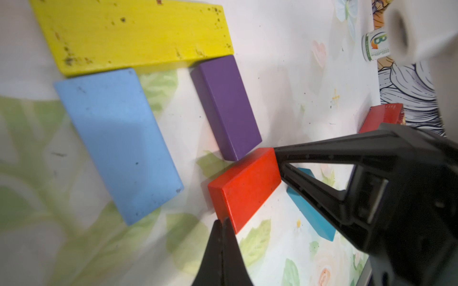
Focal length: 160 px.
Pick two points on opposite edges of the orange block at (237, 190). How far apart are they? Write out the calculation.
Physical span ≈ 6.3 cm
Edge pixels: (217, 215), (273, 149)
Apparent span = √((273 − 217)² + (215 − 149)²) = 87 px
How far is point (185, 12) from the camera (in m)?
0.089
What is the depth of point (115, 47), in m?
0.070
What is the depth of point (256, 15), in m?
0.143
